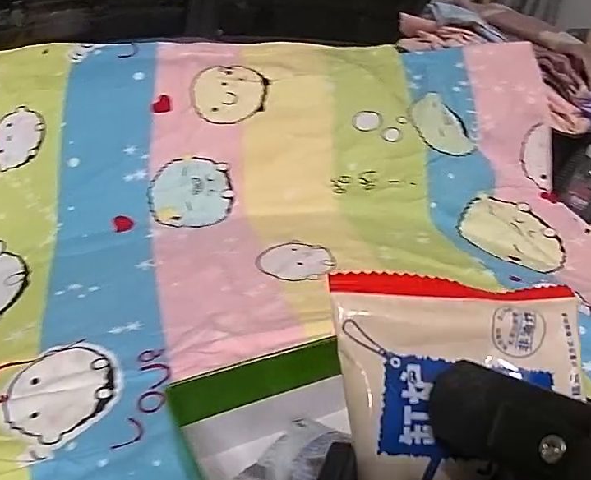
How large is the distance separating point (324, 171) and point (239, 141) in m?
0.116

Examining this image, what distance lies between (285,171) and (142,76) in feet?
0.760

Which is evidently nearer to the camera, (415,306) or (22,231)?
(415,306)

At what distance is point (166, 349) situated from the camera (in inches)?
15.77

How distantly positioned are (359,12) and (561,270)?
1.143m

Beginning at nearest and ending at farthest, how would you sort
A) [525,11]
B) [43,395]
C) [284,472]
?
[284,472]
[43,395]
[525,11]

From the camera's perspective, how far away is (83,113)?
0.577m

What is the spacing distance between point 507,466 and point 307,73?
653mm

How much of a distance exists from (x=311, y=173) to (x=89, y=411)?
1.330 ft

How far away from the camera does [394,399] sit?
108 millimetres

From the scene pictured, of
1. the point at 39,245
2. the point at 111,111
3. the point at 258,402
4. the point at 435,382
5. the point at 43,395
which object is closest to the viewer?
the point at 435,382

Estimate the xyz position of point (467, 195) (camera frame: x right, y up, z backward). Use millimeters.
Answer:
(233, 66, -667)

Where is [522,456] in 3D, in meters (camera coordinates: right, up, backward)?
(0.039, -0.038, -0.076)

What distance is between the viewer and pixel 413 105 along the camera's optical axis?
0.677m

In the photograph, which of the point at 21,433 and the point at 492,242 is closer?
the point at 21,433

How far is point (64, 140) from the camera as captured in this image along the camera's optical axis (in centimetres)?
56.6

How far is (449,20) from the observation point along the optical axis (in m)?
0.792

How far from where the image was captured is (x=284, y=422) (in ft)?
1.066

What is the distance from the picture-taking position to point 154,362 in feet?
1.267

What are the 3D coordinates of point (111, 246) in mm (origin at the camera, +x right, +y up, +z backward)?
(-208, 1, -541)

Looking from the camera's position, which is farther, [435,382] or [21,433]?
[21,433]

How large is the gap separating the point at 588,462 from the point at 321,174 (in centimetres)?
59.8

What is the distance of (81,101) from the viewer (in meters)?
0.579
